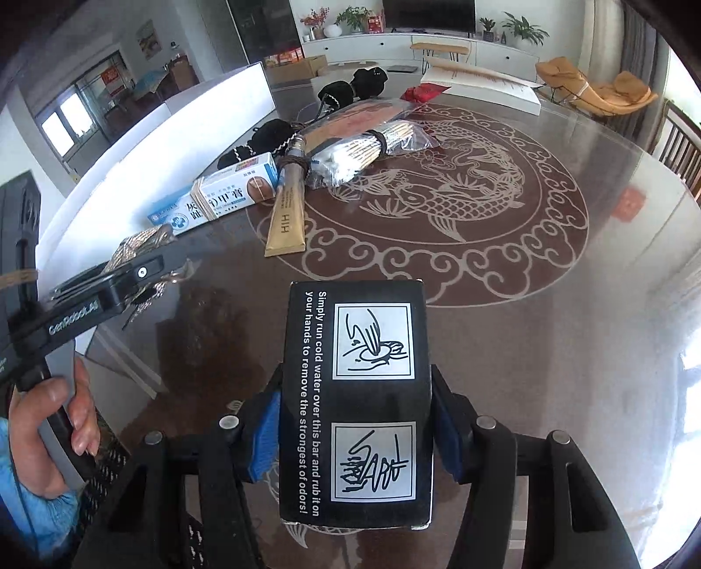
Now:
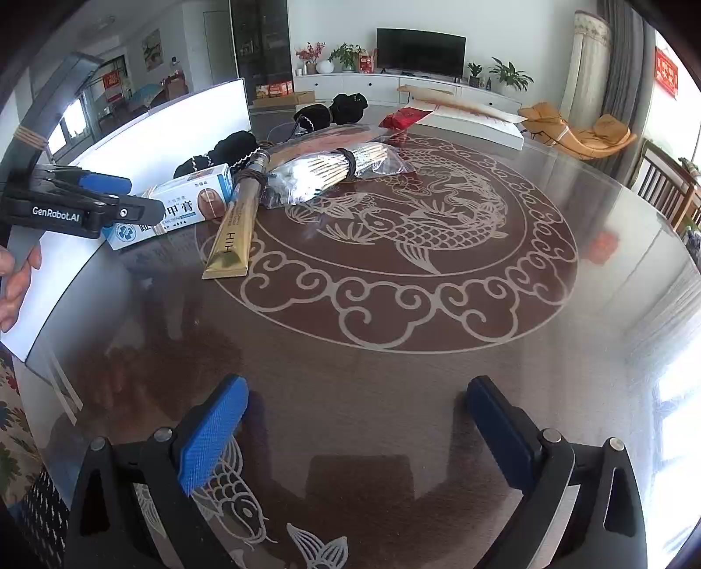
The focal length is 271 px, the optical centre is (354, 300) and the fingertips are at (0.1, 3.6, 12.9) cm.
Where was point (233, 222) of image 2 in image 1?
[285, 205]
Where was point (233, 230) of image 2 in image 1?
[287, 212]
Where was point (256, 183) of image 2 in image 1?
[300, 167]
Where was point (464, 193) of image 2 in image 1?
[485, 165]
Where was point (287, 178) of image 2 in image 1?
[329, 163]
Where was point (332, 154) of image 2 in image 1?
[364, 137]
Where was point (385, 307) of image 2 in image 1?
[422, 271]
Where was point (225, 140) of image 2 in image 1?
[261, 129]
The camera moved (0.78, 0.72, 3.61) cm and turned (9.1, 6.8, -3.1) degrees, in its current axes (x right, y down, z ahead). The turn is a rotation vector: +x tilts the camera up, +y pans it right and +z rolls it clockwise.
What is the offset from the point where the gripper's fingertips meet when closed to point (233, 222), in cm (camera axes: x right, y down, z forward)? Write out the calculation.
Match in image 1: (285, 205)
Lens distortion: too large to triangulate
Depth by eye: about 17.2 cm
Right of the camera: about -8.6 cm
Down from the camera: about -5.5 cm
From the fingertips = (right, down, depth) - fingertips = (-8.6, -5.5, 17.2) - (0.1, 3.6, 12.9) = (-8.7, -9.1, 4.3) cm
Between the fingers? no
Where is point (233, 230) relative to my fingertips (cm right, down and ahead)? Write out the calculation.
Match in image 1: (287, 212)
Lens distortion: too large to triangulate
Depth by eye: about 16.9 cm
Right of the camera: about -8.4 cm
Down from the camera: about -4.8 cm
From the fingertips = (right, down, depth) - fingertips = (-8.4, -4.8, 16.9) - (0.1, 3.6, 12.9) = (-8.5, -8.4, 4.0) cm
Between the fingers? no
